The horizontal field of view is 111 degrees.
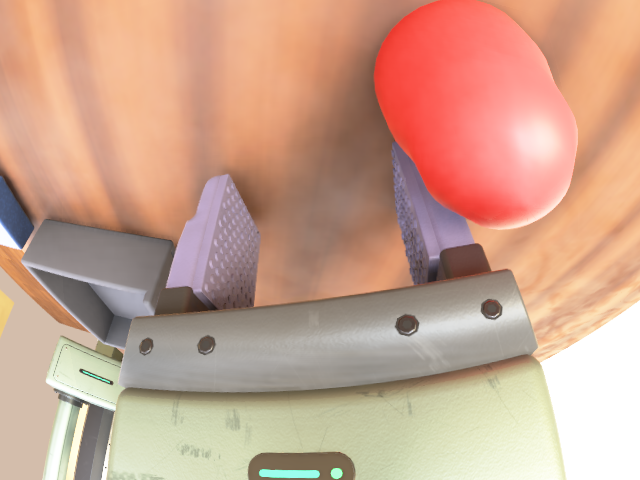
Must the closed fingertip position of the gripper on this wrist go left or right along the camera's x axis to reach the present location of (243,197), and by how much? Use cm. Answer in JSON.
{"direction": "left", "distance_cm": 3.3}

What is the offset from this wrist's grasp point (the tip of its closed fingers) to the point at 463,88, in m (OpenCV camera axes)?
(0.029, -0.011, -0.075)

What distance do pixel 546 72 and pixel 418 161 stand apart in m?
0.039

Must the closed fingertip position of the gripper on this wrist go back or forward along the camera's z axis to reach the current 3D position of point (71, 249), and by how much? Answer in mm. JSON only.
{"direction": "forward", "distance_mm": 22}

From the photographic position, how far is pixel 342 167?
124mm

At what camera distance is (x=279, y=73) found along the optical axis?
0.309ft

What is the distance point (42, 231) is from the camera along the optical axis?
154 mm

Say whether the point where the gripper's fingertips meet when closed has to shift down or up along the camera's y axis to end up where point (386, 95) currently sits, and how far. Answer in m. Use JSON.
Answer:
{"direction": "up", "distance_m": 0.020}

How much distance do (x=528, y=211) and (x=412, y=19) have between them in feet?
0.193

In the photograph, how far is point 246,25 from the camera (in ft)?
0.267

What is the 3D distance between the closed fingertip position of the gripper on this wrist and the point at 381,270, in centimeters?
6.9

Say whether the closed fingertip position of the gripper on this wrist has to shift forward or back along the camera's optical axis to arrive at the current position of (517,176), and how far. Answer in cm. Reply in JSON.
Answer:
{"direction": "back", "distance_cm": 7.7}

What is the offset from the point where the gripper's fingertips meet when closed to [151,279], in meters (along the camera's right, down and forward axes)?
(-0.085, 0.039, 0.022)

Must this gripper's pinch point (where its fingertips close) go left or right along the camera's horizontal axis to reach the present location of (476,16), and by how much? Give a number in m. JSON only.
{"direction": "right", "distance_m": 0.039}

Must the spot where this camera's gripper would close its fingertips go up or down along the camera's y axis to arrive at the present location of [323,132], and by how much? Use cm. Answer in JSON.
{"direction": "up", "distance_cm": 1.9}

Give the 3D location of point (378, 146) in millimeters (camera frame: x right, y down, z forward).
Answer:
(21, -34, 115)

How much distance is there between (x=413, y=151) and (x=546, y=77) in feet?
0.119

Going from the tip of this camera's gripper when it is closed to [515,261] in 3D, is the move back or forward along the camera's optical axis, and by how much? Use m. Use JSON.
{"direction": "forward", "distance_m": 0.034}

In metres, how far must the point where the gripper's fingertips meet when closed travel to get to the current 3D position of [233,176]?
0.036

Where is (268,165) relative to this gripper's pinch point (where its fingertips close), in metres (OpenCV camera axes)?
(-0.019, -0.010, -0.005)
